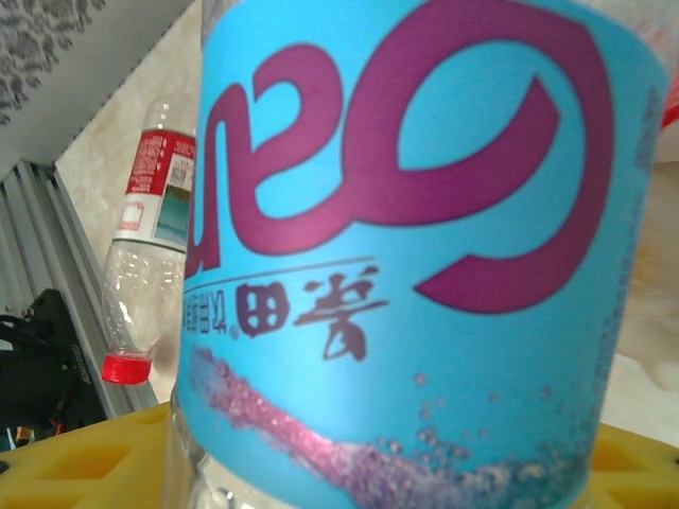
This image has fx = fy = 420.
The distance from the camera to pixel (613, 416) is two hundred five millimetres.
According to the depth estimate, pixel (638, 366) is two hundred six millimetres from the camera.
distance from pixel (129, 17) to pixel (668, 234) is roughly five hundred sixty-four millimetres
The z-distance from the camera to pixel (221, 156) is sixty millimetres.
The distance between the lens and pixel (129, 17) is four hundred eighty-three millimetres.
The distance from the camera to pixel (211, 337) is sixty-one millimetres.
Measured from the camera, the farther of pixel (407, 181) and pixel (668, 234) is pixel (668, 234).
